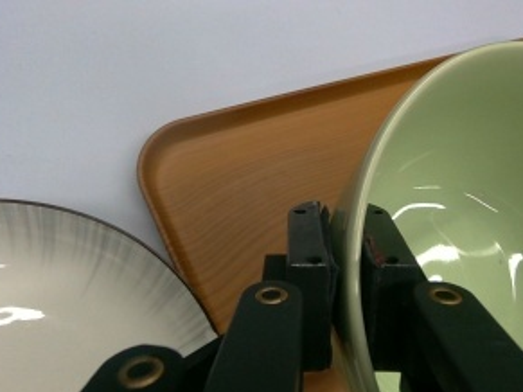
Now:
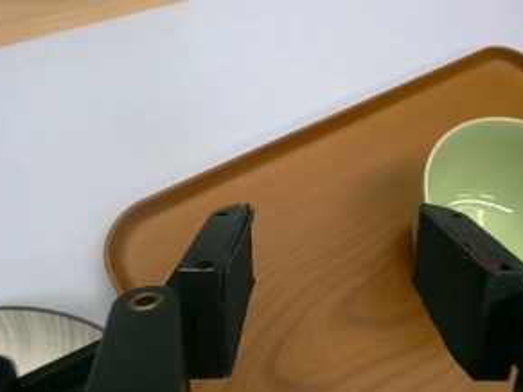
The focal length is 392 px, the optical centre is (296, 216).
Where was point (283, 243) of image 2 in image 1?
[314, 191]
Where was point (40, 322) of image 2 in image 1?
[71, 224]
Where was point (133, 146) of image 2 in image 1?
[169, 64]
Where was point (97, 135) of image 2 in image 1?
[131, 45]
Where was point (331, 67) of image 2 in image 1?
[373, 27]
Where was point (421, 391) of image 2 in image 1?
hidden
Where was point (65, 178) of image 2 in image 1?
[93, 83]
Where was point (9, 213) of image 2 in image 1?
[29, 107]
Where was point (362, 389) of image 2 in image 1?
hidden
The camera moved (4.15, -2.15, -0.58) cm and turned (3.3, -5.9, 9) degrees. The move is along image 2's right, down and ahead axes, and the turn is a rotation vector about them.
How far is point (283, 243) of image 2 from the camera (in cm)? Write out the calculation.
In image 1: (314, 191)
Lens distortion: small
With the camera's turn undone = (314, 191) rotated by (-3.3, 5.9, -9) degrees = (352, 208)
Parallax in x = 352 - 283 = 69 px
Pixels from centre = 352 - 296 = 56 px
Depth = (focal length × move right - pixels from centre × move ahead) / parallax = (392 × 4.15 - 56 × (-0.58)) / 69 = (1626.8 - (-32.48)) / 69 = 1659.28 / 69 = 24.0 cm
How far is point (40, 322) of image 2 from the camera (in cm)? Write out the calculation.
In image 1: (71, 224)
Lens distortion: small
With the camera's turn undone = (71, 224) rotated by (-3.3, 5.9, -9) degrees = (126, 276)
Parallax in x = 126 - 40 = 86 px
Pixels from centre = 126 - 296 = -170 px
Depth = (focal length × move right - pixels from centre × move ahead) / parallax = (392 × 4.15 - (-170) × (-0.58)) / 86 = (1626.8 - 98.6) / 86 = 1528.2 / 86 = 17.8 cm
